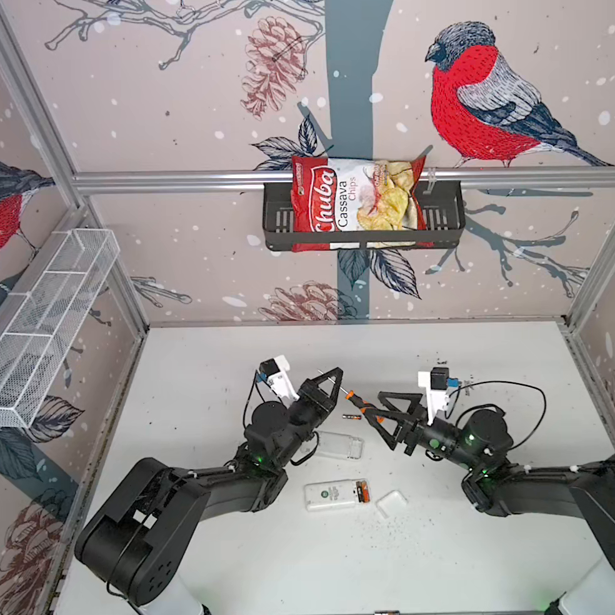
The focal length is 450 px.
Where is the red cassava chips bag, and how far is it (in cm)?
(328, 195), 88.3 cm
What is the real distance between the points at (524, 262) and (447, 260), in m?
0.194
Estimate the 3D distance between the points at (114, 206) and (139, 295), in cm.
26.1
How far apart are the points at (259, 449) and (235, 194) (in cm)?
61.0
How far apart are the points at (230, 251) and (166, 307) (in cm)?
26.9
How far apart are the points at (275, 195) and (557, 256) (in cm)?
70.3
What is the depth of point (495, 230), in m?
1.081
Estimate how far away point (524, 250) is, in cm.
112.1
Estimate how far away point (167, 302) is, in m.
1.232
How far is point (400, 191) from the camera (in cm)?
86.7
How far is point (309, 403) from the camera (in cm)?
77.3
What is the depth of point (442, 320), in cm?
126.2
